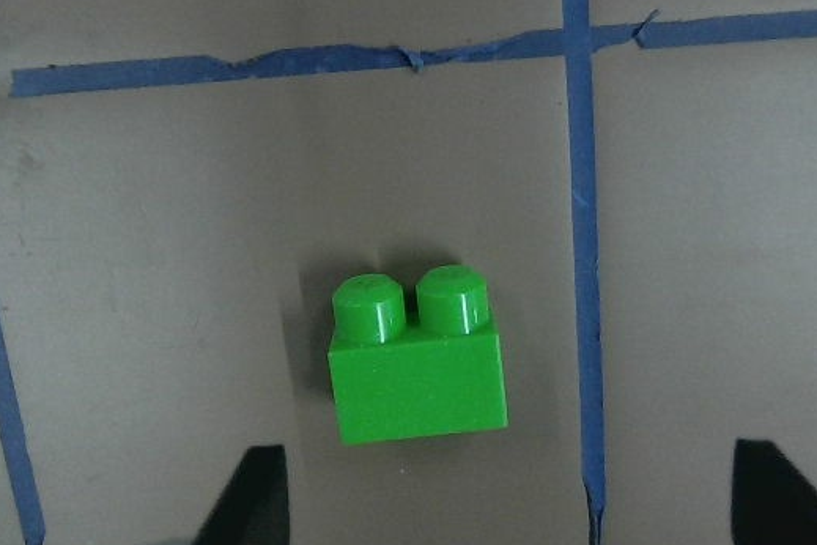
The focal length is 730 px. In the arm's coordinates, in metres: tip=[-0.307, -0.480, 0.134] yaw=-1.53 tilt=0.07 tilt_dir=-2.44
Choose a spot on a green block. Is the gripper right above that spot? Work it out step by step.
Green block: pixel (419, 374)
Where the gripper would land: (473, 308)
Offset right in the picture ≈ -0.021 m
Offset up in the picture ≈ -0.022 m
Picture right, in the arm's axes = (cos(yaw), sin(yaw)) = (cos(-1.53), sin(-1.53)) = (0.041, -0.999)
Picture up, in the arm's axes = (-sin(yaw), cos(yaw)) = (0.999, 0.041)
Move = offset right · picture right + offset up · picture up = -0.021 · (0.041, -0.999) + (-0.022) · (0.999, 0.041) = (-0.023, 0.020) m
Target = tip + move = (-0.307, -0.480) + (-0.023, 0.020) = (-0.330, -0.460) m
Length of the move = √((-0.023)² + 0.020²) = 0.030 m
Lined up (within 0.02 m)? 0.030 ≥ 0.02, so no
